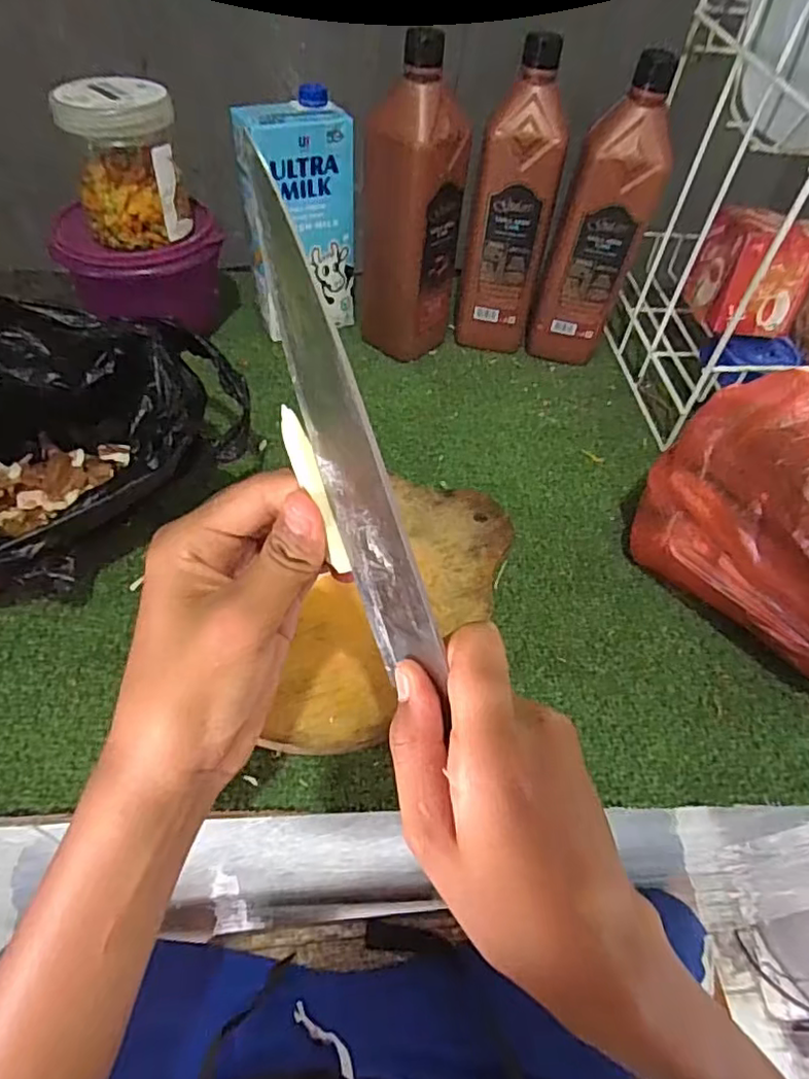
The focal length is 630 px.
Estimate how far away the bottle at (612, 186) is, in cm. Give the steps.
Opposite edges: (664, 49), (559, 364)
Real span ≈ 31.4 cm
Span in the image = sqrt((664 - 559)^2 + (364 - 49)^2) = 332 px
Distance = focal length * real span / span in the image = 630 * 31.4 / 332 = 59.6 cm
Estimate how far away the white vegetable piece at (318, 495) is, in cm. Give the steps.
Opposite edges: (282, 404), (343, 576)
Real span ≈ 6.4 cm
Span in the image = sqrt((343 - 282)^2 + (576 - 404)^2) = 182 px
Distance = focal length * real span / span in the image = 630 * 6.4 / 182 = 22.2 cm
